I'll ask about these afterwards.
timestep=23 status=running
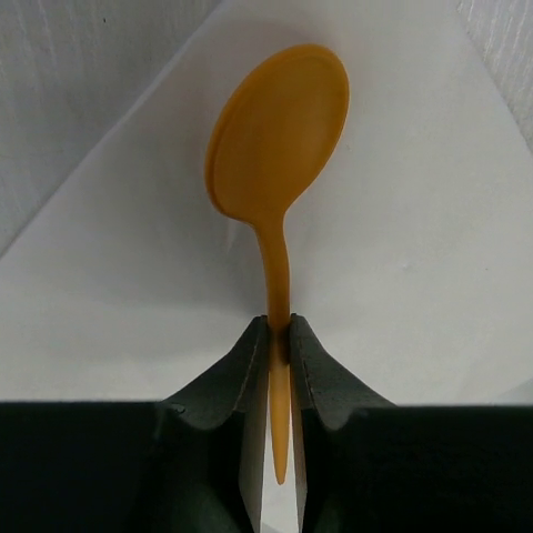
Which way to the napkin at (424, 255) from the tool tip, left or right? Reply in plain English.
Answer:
Compared with the jaws, the napkin at (424, 255) is off to the right.
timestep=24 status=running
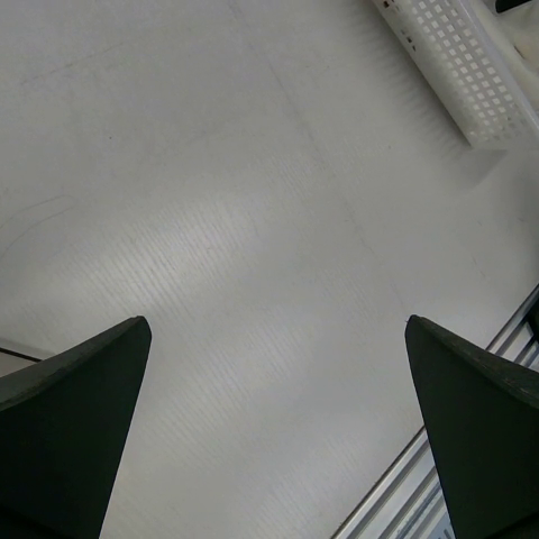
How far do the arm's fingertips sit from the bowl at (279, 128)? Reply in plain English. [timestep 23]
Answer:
Measured at the fingertips, my distance to the bowl at (279, 128) is 6.8 cm.
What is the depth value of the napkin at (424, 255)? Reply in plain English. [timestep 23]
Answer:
The napkin at (424, 255) has a depth from the camera of 15.0 cm.
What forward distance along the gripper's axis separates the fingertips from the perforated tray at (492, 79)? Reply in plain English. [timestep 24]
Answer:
Projected onto the approach axis, the distance from the fingertips to the perforated tray at (492, 79) comes to 33.8 cm.
